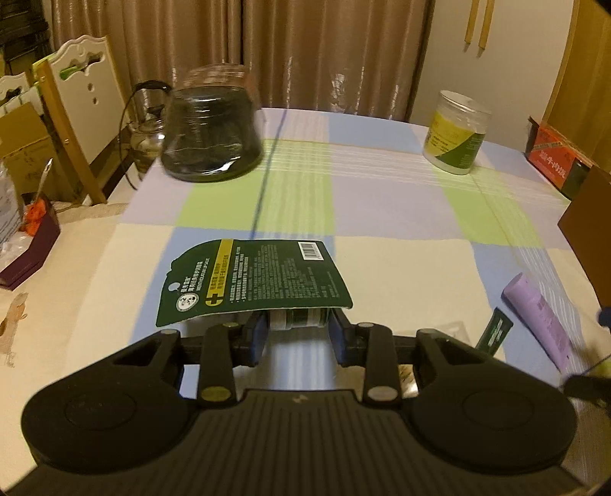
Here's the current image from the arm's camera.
Distance of the surface at (372,100) relative to the surface at (78,321) in cm? -> 139.9 centimetres
Does the camera see the surface at (202,55) at a greater distance than the surface at (458,298)? -> yes
Report the depth value at the surface at (99,52). Report lengths in cm. -> 60.6 centimetres
How much farther from the viewer is the surface at (372,100) than the surface at (99,106) in cm? -> 56.0 centimetres
